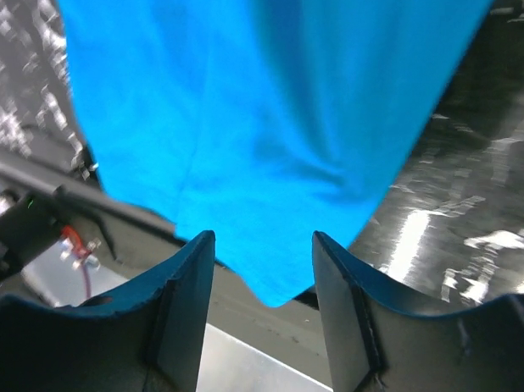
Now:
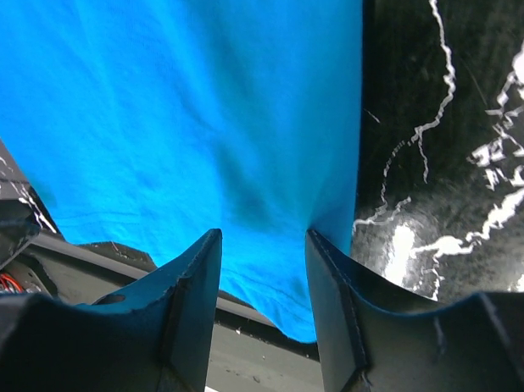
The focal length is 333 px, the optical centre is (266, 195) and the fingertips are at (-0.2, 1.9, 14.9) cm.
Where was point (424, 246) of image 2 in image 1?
[479, 237]
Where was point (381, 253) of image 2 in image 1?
[440, 239]
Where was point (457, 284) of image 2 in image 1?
[511, 274]
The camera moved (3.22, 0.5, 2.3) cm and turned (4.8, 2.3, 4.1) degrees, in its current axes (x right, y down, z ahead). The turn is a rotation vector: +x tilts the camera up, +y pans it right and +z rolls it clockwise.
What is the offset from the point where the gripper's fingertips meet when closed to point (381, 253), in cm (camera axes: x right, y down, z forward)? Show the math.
Match in image 1: (440, 239)
Lens distortion: small
With the camera's turn undone = (440, 239) rotated by (-4.8, -2.3, -4.1) degrees = (429, 254)
Shift in x = 429 − 381 = 48 px
Pixels from centre = 429 − 266 = 163 px
Depth = (focal length × move right − pixels from centre × move ahead) ÷ shift = (333 × 3.22 − 163 × 2.3) ÷ 48 = (1072.26 − 374.9) ÷ 48 = 697.36 ÷ 48 = 14.5 cm
Right of the camera = (x − centre x) × depth ÷ focal length = (381 − 266) × 14.5 ÷ 333 = 5.0 cm
Down from the camera = (y − centre y) × depth ÷ focal length = (253 − 195) × 14.5 ÷ 333 = 2.5 cm
From the fingertips = (right, down, depth) − fingertips = (5.0, 2.5, 14.5) − (-0.2, 1.9, 14.9) = (5.2, 0.6, -0.4) cm
If I closed now, would that point be between the fingertips? no
